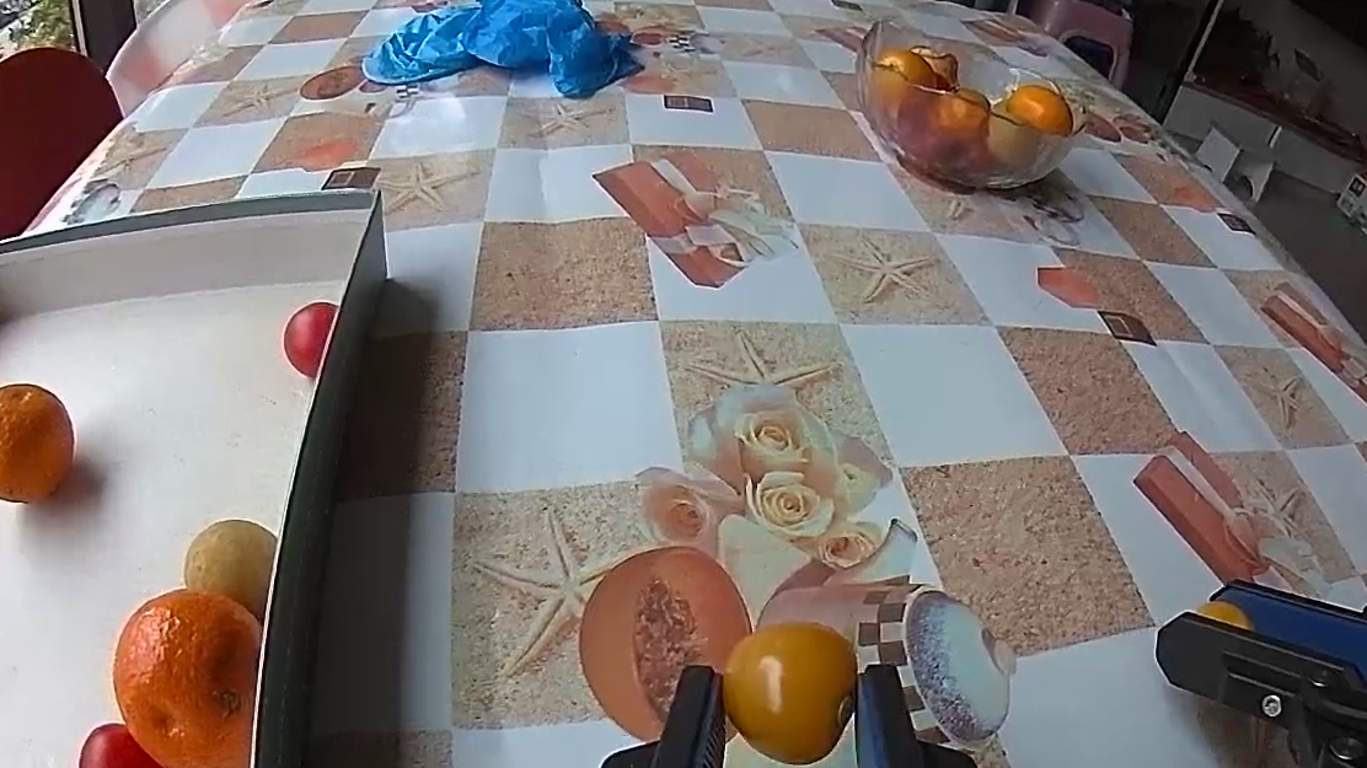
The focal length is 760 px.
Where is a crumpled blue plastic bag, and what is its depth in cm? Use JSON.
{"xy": [502, 38], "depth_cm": 33.6}
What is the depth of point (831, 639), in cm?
11.7
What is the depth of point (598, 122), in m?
0.325
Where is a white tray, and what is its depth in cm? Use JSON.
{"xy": [170, 232], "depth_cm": 18.6}
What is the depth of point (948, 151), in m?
0.328
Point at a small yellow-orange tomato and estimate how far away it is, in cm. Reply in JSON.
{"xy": [791, 689], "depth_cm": 11.0}
